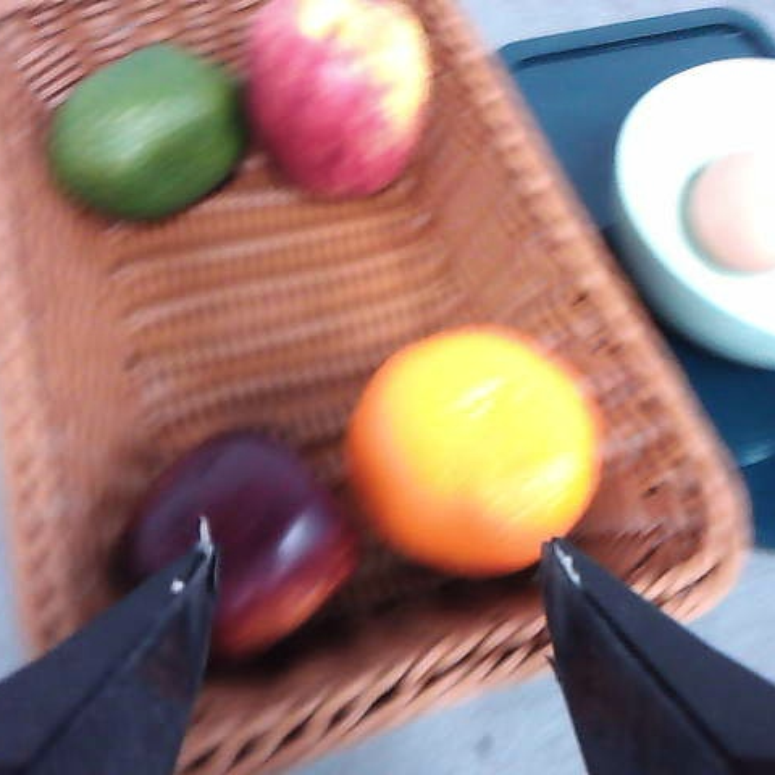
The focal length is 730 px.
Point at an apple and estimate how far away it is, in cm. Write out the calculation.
Position in the image: (339, 68)
Opposite edges: (247, 98), (427, 98)
Span in pixels = 427 - 247 = 180 px
True span ≈ 6.8 cm
Depth = focal length * true span / span in pixels = 730 * 6.8 / 180 = 27.6 cm
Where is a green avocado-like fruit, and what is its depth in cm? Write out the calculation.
Position in the image: (149, 133)
Opposite edges: (61, 183), (236, 86)
Span in pixels = sqrt((236 - 61)^2 + (183 - 86)^2) = 200 px
True span ≈ 7.6 cm
Depth = focal length * true span / span in pixels = 730 * 7.6 / 200 = 27.7 cm
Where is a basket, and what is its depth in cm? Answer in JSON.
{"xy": [254, 307], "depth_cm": 29.3}
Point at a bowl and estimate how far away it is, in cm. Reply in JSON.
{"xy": [762, 100], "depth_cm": 32.4}
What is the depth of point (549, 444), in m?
0.21
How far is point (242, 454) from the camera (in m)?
0.20
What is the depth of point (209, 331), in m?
0.29
